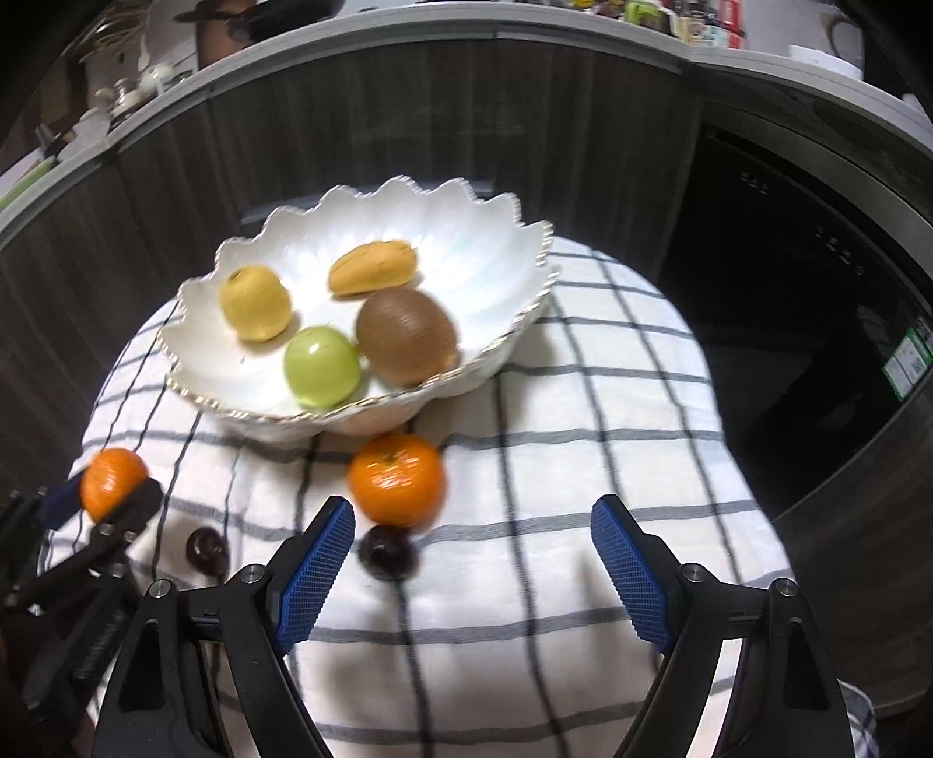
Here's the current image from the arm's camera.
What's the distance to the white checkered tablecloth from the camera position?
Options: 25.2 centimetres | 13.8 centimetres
13.8 centimetres

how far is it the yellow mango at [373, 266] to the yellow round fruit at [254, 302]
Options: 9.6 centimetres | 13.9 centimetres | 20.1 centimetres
9.6 centimetres

